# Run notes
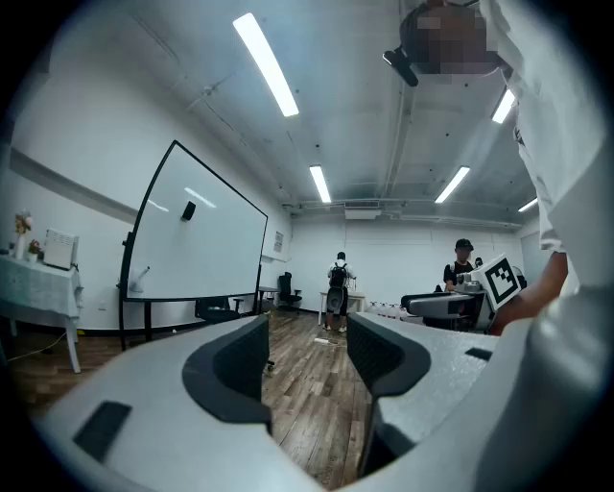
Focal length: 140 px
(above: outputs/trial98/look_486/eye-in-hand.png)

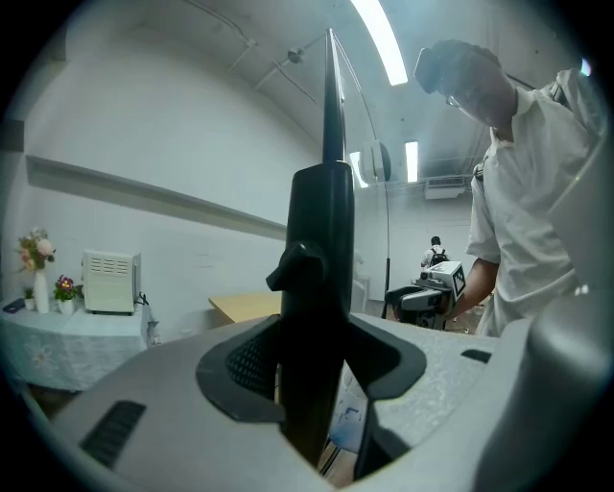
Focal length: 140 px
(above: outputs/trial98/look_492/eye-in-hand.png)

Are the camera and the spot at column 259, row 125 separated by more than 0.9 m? Yes
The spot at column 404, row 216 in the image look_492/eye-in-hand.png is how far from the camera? Roughly 3.76 m from the viewpoint.
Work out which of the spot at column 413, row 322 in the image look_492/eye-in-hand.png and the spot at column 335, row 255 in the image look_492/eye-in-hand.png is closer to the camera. The spot at column 335, row 255 in the image look_492/eye-in-hand.png is nearer.
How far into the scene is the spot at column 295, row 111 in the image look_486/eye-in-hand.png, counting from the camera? I'd estimate 1.36 m.
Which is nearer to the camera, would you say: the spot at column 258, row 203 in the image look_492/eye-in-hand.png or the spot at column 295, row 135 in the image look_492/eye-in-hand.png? The spot at column 258, row 203 in the image look_492/eye-in-hand.png is in front.
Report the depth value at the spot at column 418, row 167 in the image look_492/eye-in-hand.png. Around 2.84 m.
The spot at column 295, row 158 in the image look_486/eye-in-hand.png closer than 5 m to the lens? Yes
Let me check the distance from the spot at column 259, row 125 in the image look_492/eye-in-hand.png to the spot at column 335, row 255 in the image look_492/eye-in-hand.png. About 1.99 m, straight-line.
